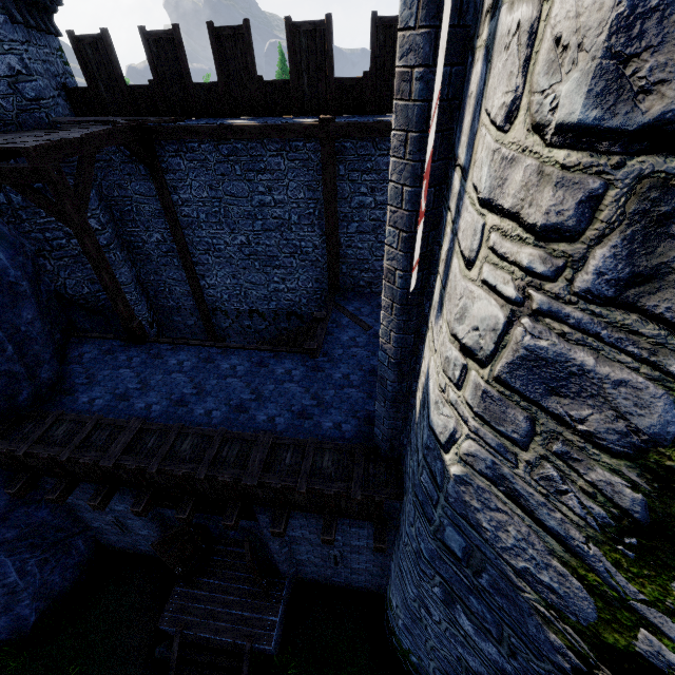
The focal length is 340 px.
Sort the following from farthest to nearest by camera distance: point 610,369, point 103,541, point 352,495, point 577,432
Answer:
point 103,541 > point 352,495 > point 577,432 > point 610,369

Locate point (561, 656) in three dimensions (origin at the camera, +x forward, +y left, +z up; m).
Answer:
(3.03, -2.01, -2.86)

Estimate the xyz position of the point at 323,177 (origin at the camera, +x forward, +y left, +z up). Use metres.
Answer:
(9.39, 0.40, 4.45)

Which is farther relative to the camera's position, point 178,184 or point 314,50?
point 178,184

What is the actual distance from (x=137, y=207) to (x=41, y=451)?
7.60 metres

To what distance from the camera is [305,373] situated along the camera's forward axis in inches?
340

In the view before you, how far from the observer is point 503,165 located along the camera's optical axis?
74.5 inches

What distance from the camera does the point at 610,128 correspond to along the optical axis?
1362 mm

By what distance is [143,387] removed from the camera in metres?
8.44

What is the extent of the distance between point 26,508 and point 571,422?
457 inches

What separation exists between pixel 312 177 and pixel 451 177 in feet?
23.5

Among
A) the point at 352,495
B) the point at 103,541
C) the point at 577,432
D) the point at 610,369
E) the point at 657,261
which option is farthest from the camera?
the point at 103,541

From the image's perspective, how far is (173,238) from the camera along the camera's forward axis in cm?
1130

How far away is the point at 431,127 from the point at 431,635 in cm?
740

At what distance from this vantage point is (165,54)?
355 inches

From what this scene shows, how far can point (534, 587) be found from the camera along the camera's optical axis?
9.68 ft

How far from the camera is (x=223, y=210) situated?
10500 mm

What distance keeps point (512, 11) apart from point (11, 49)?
1103cm

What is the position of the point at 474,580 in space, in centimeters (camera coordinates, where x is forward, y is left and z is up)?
(376, -152, -271)

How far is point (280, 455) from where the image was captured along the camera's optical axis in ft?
22.4

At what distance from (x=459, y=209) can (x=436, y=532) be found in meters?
3.61

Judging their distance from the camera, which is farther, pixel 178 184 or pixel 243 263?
pixel 243 263

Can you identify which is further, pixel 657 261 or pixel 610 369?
pixel 610 369
